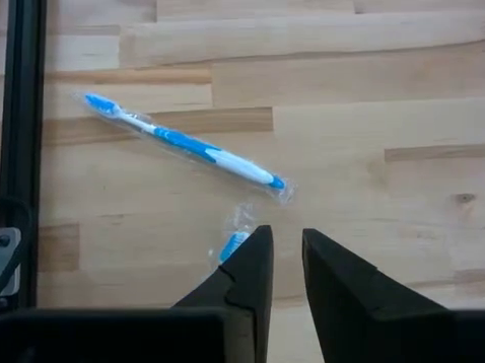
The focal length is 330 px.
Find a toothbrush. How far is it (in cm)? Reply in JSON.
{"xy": [210, 153], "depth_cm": 27.4}
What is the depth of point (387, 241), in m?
0.277
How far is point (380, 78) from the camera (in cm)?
29.9
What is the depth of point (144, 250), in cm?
27.3
